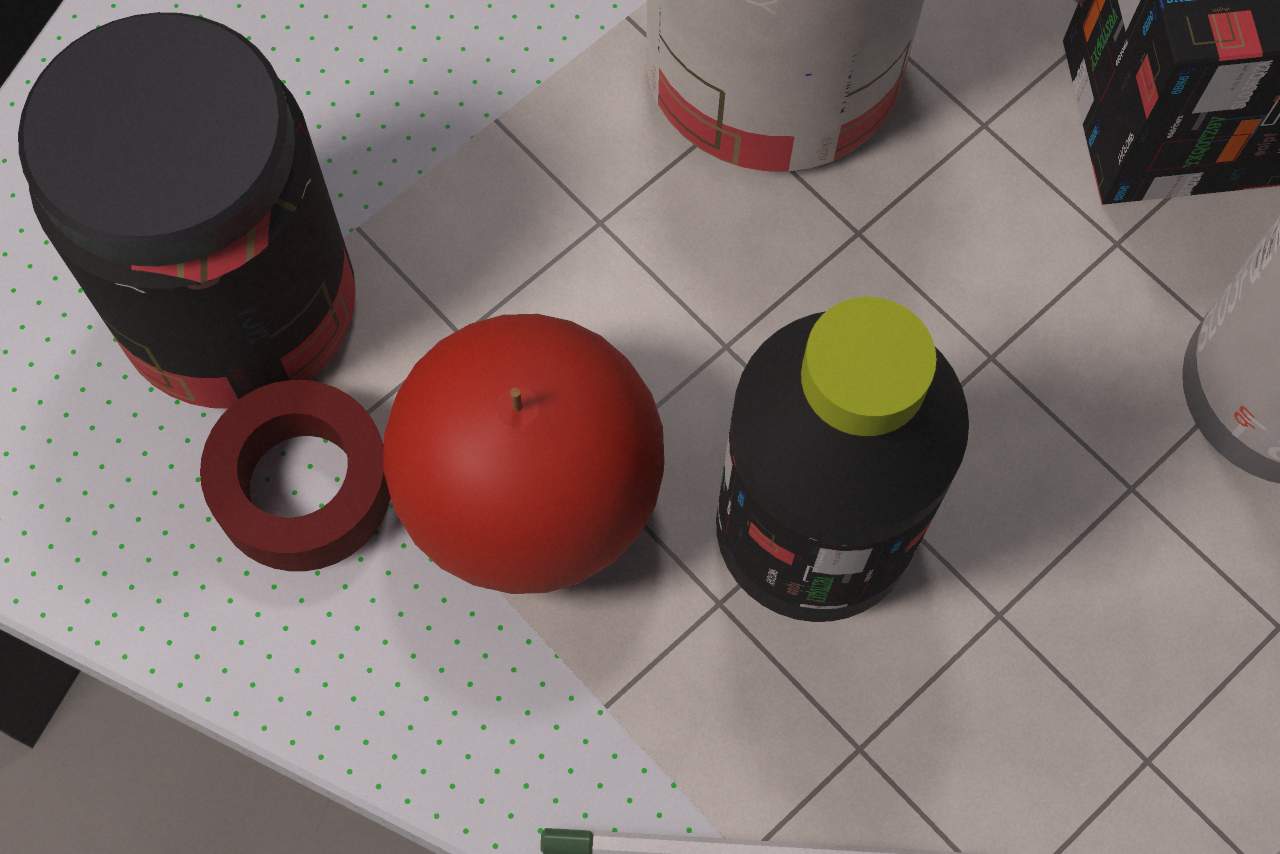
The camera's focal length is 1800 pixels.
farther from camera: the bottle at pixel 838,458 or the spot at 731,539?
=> I think the spot at 731,539.
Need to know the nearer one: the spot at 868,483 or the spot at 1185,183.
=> The spot at 868,483 is nearer.
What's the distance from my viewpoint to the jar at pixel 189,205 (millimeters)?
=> 447 mm or so.
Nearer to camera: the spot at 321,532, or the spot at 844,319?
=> The spot at 844,319, it seems.
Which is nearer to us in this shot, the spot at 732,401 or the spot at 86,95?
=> I'd say the spot at 86,95.
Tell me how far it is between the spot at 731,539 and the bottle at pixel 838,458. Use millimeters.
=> 83 mm
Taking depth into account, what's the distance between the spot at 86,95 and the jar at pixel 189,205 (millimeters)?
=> I'd say 43 mm.
